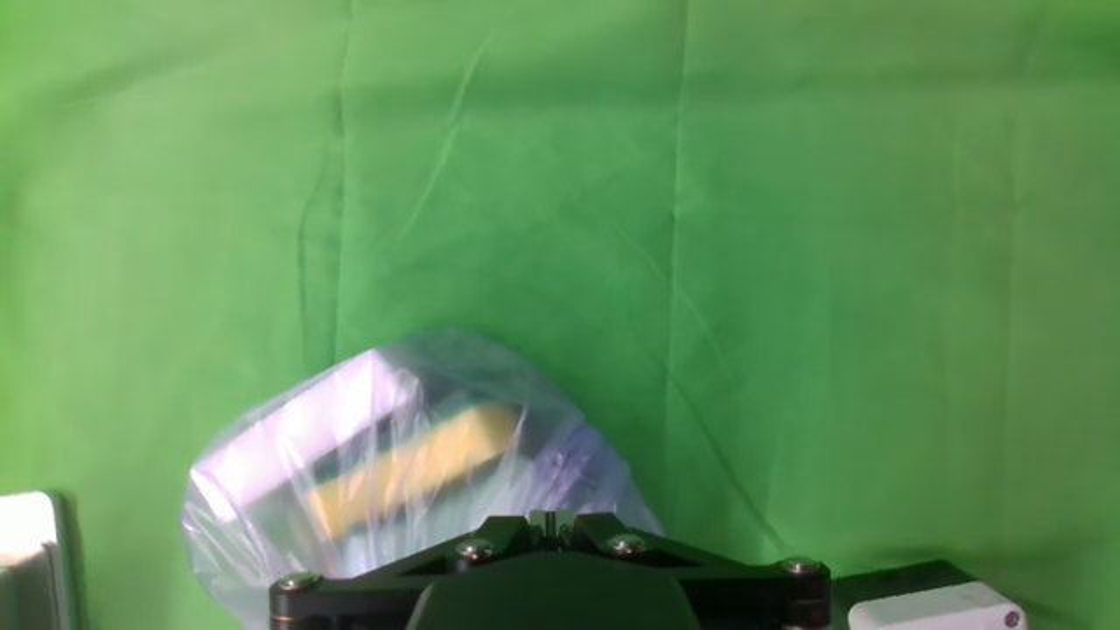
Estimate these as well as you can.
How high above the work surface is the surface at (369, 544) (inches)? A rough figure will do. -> It's 4 inches up.
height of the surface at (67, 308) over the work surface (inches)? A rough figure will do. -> Its height is 0 inches.
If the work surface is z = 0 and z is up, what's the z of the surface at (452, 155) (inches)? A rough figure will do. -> It's 0 inches up.
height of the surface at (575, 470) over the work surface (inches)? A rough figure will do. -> It's 3 inches up.
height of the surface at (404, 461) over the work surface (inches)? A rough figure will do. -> Its height is 3 inches.
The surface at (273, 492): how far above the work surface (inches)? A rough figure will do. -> It's 3 inches up.
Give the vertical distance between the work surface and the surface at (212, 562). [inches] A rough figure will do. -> Its height is 3 inches.
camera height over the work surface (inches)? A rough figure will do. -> It's 17 inches up.
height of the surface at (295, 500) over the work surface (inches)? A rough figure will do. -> It's 3 inches up.
